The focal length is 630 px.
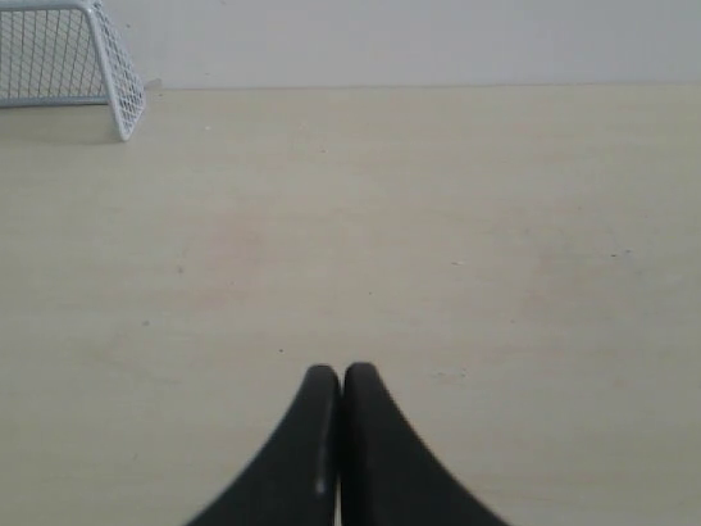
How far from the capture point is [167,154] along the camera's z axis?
552mm

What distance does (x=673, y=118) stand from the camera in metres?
0.582

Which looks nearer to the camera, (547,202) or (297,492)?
(297,492)

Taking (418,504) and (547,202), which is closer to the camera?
(418,504)

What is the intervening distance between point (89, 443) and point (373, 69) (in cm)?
45.9

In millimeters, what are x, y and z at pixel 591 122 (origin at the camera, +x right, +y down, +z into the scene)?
(221, -129, 581)

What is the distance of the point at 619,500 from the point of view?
288 millimetres

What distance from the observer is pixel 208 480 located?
0.300 metres

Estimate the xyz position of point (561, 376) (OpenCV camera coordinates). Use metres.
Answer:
(0.114, 0.061, 0.344)

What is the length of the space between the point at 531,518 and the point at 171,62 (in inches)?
21.65

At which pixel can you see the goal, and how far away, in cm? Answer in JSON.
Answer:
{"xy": [35, 49], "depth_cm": 61.0}

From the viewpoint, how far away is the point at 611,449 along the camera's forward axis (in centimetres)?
30.9

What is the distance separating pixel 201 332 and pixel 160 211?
0.143 meters

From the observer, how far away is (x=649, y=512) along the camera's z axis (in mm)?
283

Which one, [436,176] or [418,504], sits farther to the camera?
[436,176]

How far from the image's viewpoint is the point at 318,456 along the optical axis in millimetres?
85

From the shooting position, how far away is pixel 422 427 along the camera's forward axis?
1.052ft

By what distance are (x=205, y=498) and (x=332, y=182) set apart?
11.01 inches
